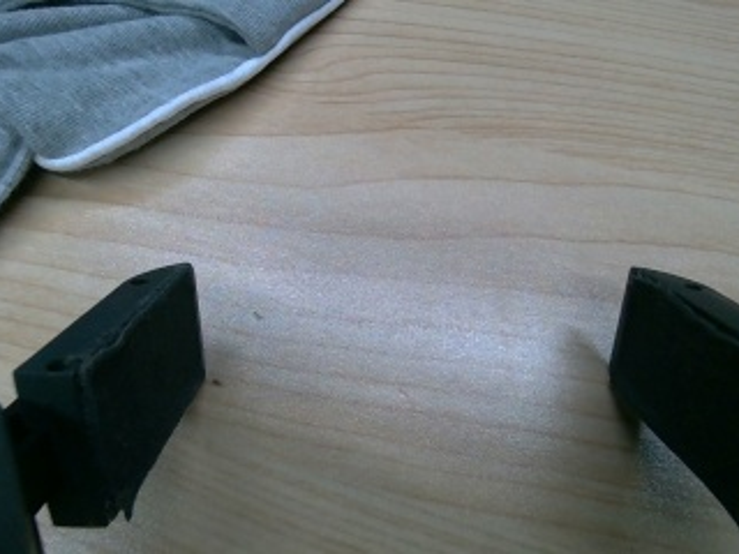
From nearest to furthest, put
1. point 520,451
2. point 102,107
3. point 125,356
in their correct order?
point 125,356, point 520,451, point 102,107

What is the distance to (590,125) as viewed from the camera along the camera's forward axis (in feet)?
0.426

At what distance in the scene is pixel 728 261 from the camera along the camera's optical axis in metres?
0.112

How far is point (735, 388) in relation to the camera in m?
0.065

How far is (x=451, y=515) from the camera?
8.8cm

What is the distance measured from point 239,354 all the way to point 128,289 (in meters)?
0.029

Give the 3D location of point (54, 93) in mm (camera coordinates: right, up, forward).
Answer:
(-71, 41, 112)

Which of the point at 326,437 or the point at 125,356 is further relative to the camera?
the point at 326,437

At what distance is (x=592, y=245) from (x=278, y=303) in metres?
0.071

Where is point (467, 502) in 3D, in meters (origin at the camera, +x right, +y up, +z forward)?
(0.018, -0.040, 0.089)

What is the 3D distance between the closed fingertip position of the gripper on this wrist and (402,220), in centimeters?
2.0

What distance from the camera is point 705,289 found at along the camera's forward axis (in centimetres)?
7.9

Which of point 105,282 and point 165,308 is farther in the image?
point 105,282

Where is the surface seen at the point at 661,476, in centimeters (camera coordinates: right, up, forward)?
(5.4, -3.7, 9.2)

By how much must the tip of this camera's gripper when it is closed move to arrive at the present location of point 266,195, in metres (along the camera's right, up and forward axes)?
(-0.032, 0.026, 0.006)

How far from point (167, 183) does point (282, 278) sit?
39mm

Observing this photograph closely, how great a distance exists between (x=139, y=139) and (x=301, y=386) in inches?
2.74

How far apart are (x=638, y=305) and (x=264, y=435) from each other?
70mm

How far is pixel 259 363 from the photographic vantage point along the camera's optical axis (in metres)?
0.100

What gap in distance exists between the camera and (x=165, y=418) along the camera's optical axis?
76mm

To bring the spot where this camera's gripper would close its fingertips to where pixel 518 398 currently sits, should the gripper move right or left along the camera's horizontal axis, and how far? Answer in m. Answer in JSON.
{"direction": "right", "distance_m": 0.021}

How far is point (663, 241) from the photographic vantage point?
11.4 centimetres

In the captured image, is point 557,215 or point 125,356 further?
point 557,215

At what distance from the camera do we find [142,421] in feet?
0.227

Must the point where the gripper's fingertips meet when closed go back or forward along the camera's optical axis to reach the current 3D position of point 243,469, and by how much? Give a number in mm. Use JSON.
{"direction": "back", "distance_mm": 21}

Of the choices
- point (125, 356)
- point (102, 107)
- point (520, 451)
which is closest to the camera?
point (125, 356)

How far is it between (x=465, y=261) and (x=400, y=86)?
0.181 ft
